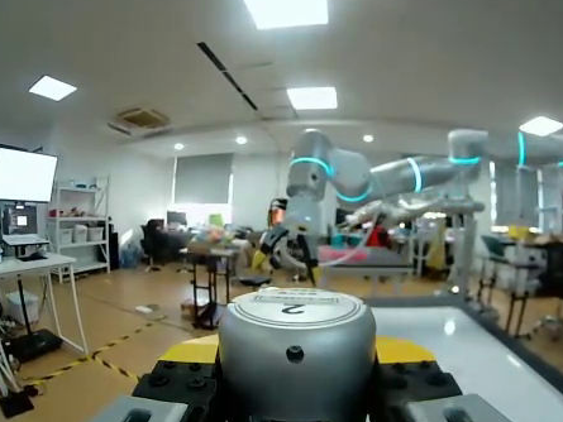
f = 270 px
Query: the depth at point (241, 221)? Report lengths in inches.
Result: 204.6 in.
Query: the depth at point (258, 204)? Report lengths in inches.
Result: 202.9 in.
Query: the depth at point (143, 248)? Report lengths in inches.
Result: 191.9 in.
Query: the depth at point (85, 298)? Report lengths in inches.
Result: 100.7 in.
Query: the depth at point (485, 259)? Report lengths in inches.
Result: 82.5 in.
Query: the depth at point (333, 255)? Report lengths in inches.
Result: 71.3 in.
